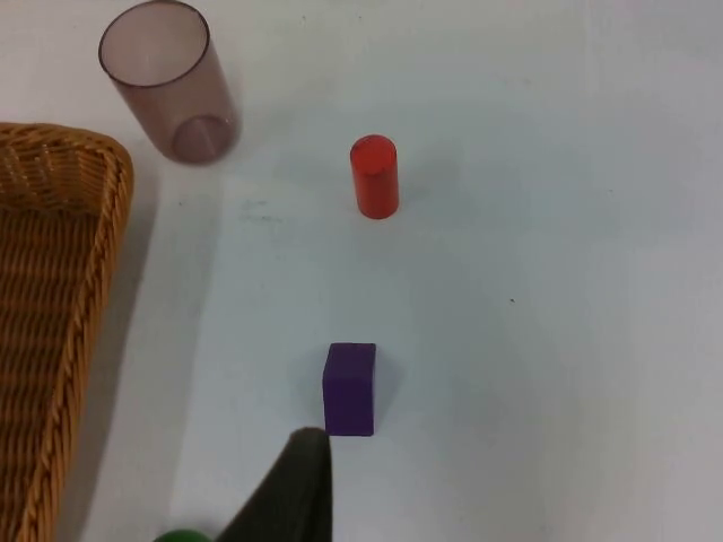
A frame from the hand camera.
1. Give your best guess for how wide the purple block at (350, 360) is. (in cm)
2.8
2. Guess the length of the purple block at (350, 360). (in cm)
5.7
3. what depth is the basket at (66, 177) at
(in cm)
46.8
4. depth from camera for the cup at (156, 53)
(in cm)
46.7
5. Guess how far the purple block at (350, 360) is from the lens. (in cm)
41.3
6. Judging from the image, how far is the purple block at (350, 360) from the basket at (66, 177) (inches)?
9.2
